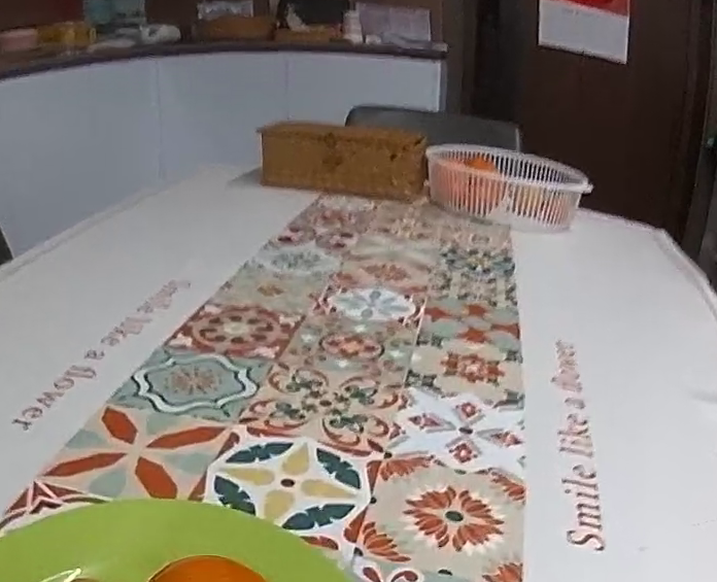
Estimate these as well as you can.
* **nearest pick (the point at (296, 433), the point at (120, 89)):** the point at (296, 433)
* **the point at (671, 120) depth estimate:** 2.13 metres
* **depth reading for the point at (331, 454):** 0.38 metres
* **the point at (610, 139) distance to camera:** 2.21 metres
